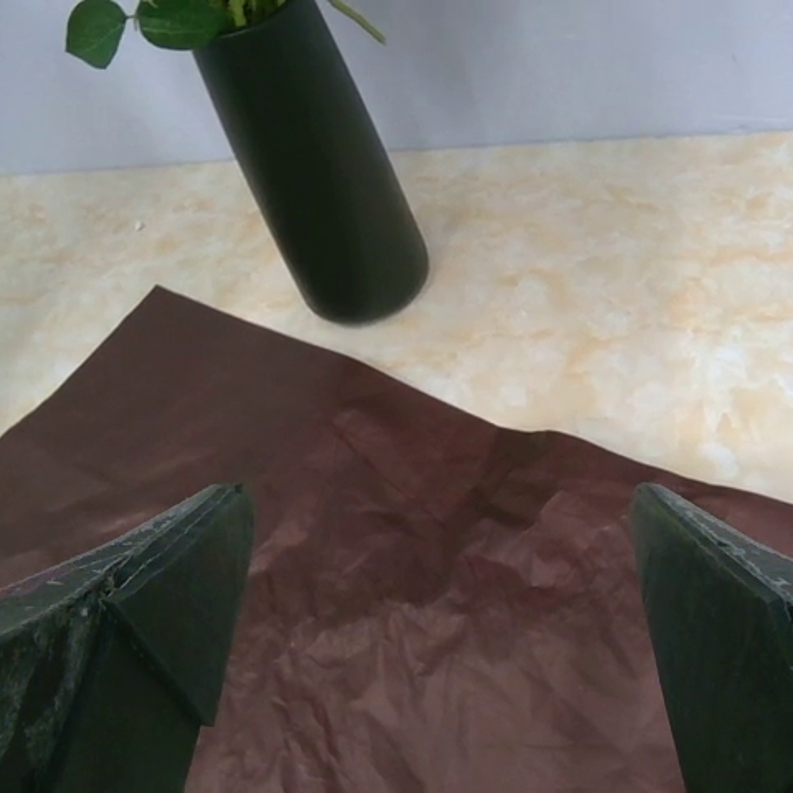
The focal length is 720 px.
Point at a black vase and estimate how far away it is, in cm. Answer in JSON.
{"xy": [301, 131], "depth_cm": 41.7}
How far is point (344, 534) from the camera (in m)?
0.422
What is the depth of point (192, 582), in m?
0.114
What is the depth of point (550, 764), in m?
0.323
